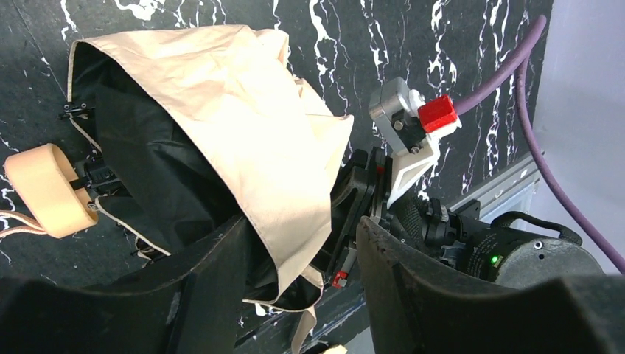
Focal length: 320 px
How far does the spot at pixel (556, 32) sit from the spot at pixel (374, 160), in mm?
~451 mm
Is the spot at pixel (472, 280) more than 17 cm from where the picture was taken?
No
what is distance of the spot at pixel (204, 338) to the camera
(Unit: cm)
~8.1 cm
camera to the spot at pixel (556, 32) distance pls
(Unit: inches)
~18.7 in
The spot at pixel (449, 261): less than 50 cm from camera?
Yes
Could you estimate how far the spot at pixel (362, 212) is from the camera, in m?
~0.226 m
